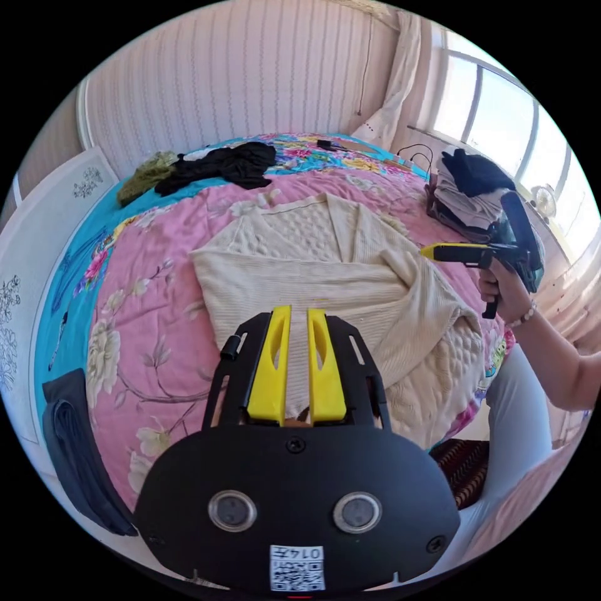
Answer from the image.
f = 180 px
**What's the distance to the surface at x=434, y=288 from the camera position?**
Roughly 35.2 cm from the viewpoint.

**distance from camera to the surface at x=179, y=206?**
Close to 49.6 cm.

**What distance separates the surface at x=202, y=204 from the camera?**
Roughly 47.9 cm from the viewpoint.

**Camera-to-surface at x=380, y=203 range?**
The surface at x=380, y=203 sits about 56.0 cm away.

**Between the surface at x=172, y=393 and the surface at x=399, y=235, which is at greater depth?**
The surface at x=399, y=235 lies farther out.

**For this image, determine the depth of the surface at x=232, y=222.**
The camera is 42.5 cm from the surface at x=232, y=222.

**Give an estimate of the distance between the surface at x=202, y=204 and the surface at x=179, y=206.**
It comes to 12.4 cm.

